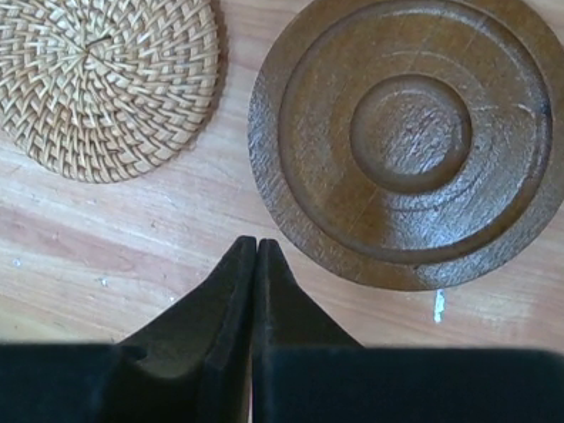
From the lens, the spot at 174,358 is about 7.3cm away.
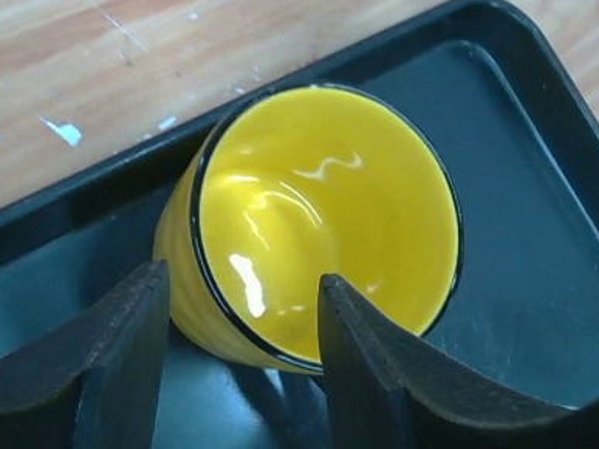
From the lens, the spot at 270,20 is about 28.4cm away.
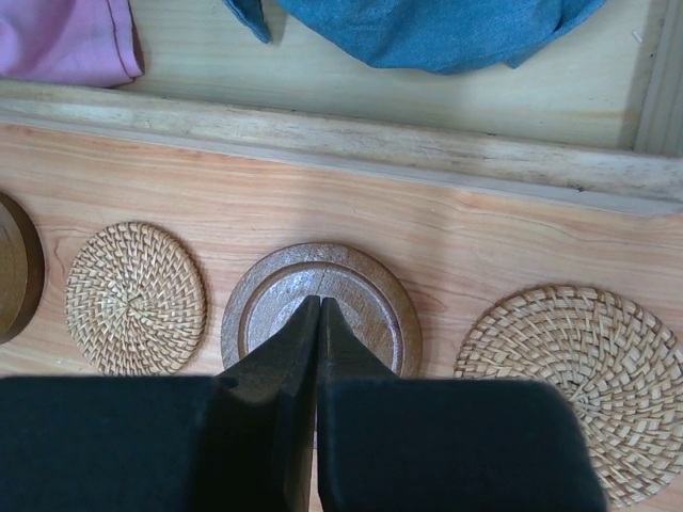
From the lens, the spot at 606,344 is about 18.9cm away.
